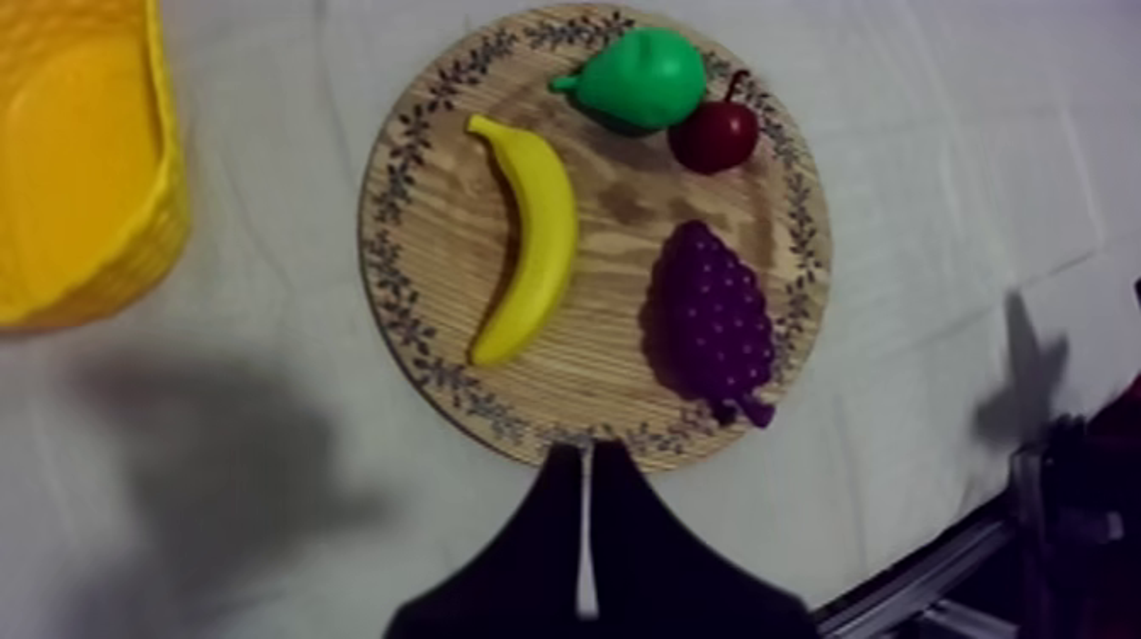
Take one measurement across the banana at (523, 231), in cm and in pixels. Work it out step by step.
Actual size ~ 13.4 cm
Opposite edges: (522, 129), (525, 345)
Apparent size = sqrt((525 - 522)**2 + (345 - 129)**2) = 216 px
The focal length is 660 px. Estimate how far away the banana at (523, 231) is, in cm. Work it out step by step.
Depth = focal length * actual size / apparent size = 660 * 13.4 / 216 = 40.9 cm
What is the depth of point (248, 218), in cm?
37.9
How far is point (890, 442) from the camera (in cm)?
47.2
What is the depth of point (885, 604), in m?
0.459
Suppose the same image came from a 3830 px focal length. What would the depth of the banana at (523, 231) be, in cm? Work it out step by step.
Depth = focal length * actual size / apparent size = 3830 * 13.4 / 216 = 237.6 cm
